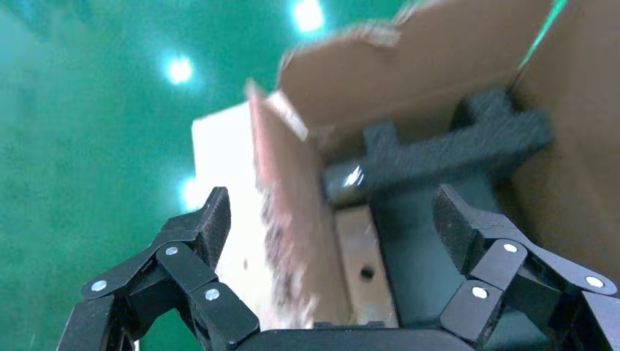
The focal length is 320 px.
Q1. Please give distance of the spot at <14, 238> from the spot at <125, 103>. Use centimetres. Round it. Answer in JSON.
A1. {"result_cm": 29}

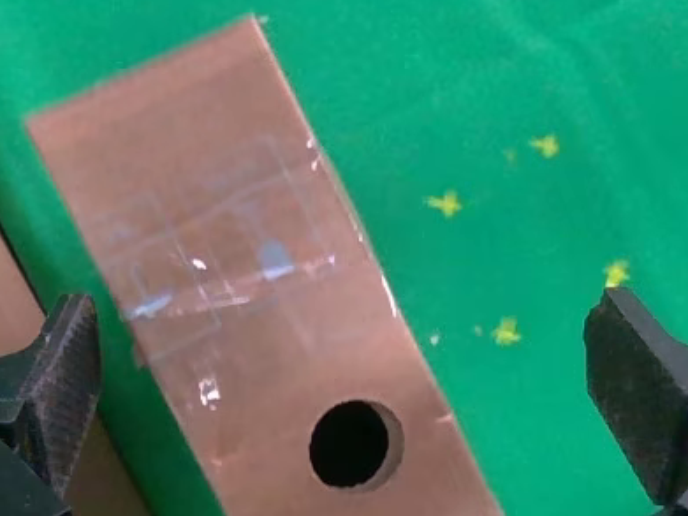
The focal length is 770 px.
Q2. Please give distance of the spot at <407, 27> from the spot at <189, 16>. Use centimetres. Round it. Answer in JSON.
A2. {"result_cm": 11}

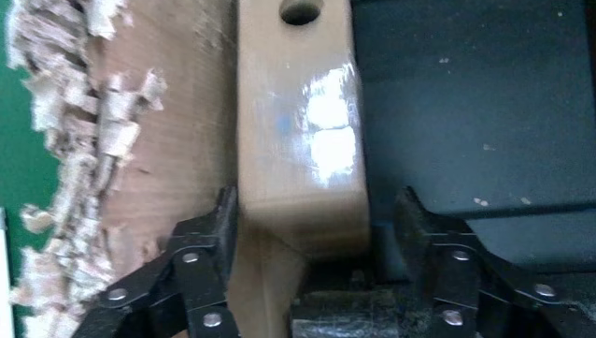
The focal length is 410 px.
Q3. Please give distance of the spot at <8, 180> from the spot at <429, 186>. Use centimetres. Round it. Answer in JSON.
A3. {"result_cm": 33}

